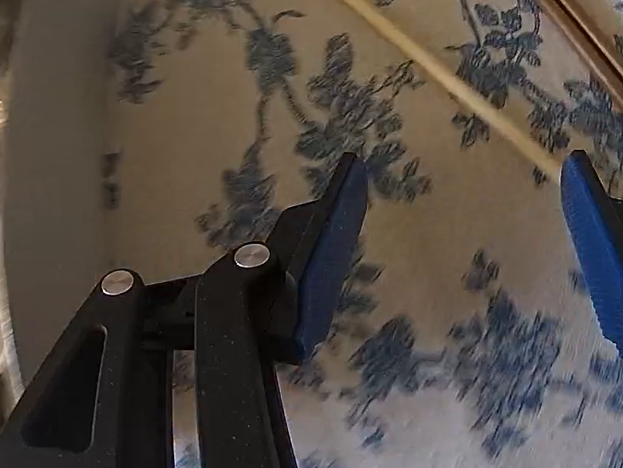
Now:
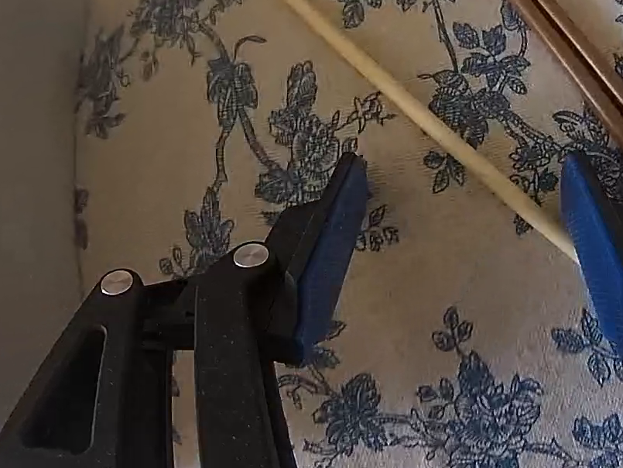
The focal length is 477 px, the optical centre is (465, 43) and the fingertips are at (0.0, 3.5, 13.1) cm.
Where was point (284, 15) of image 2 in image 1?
out of view
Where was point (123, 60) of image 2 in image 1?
[157, 31]
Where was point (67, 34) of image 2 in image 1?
[99, 6]
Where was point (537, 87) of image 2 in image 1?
[549, 60]
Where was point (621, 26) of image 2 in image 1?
[620, 12]
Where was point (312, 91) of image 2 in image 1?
[348, 60]
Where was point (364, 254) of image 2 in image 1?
[399, 204]
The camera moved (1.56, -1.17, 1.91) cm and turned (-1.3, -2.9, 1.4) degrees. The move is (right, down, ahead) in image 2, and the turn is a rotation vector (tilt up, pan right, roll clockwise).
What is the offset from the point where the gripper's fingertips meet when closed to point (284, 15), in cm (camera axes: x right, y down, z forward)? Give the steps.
Match in image 1: out of view, so can't triangulate
Depth: about 15.3 cm
Right of the camera: about -6.1 cm
Down from the camera: about -0.9 cm
From the fingertips = (right, down, depth) - fingertips = (-6.1, -0.9, 15.3) - (0.0, 3.5, 13.1) = (-6.1, -4.4, 2.2) cm
Is that point where the fingertips would close? no
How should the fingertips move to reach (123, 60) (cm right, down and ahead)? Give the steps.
Match in image 1: (157, 31)
Lens distortion: too large to triangulate
Depth: about 14.3 cm
Right of the camera: about -12.6 cm
Down from the camera: about 0.6 cm
From the fingertips = (right, down, depth) - fingertips = (-12.6, 0.6, 14.3) - (0.0, 3.5, 13.1) = (-12.6, -2.9, 1.2) cm
Is that point where the fingertips would close? no
